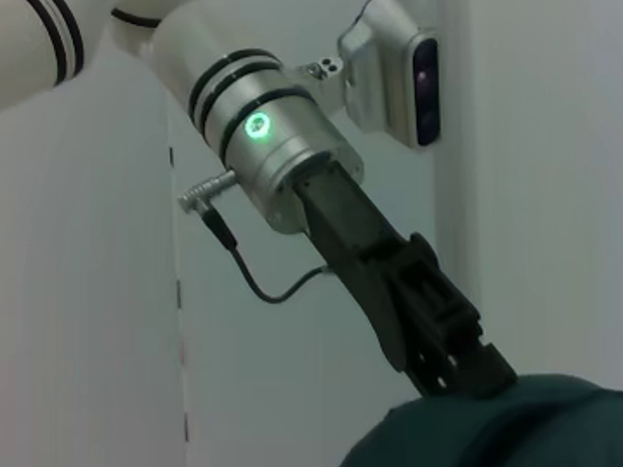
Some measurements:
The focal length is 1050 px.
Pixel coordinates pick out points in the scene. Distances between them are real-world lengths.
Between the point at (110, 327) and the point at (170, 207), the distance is 8.3 in.
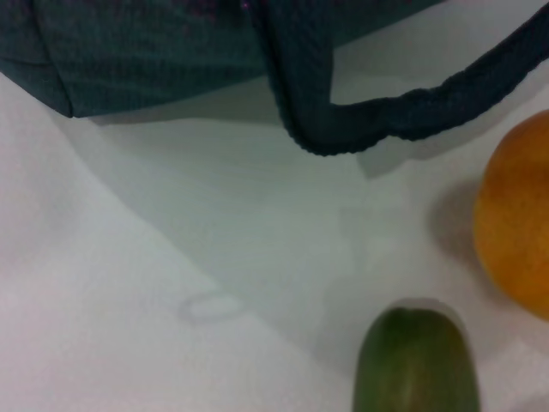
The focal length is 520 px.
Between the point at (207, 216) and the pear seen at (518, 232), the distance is 4.9 in.
